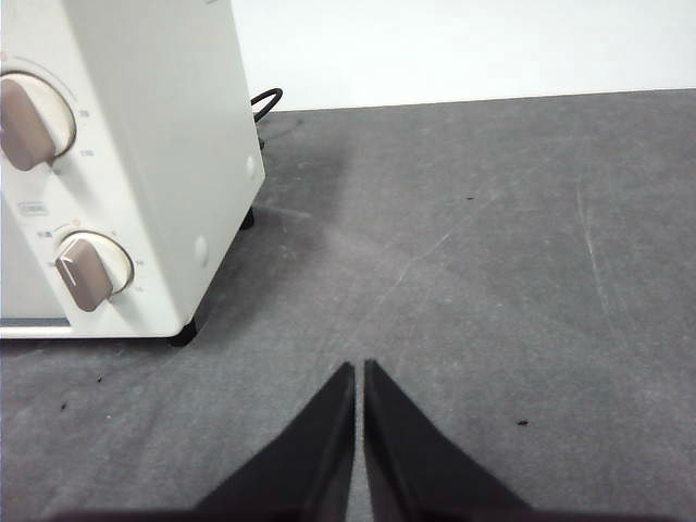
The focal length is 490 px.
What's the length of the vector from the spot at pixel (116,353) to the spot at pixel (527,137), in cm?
About 46.8cm apart.
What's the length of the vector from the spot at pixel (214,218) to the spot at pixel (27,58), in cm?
About 14.5cm apart.
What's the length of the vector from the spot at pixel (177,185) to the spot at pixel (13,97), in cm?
About 8.9cm apart.
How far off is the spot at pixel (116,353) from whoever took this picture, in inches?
It's roughly 12.1in from the lens.
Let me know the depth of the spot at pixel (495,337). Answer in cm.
29.7cm from the camera.
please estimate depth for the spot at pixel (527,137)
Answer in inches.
I'd estimate 21.9in.
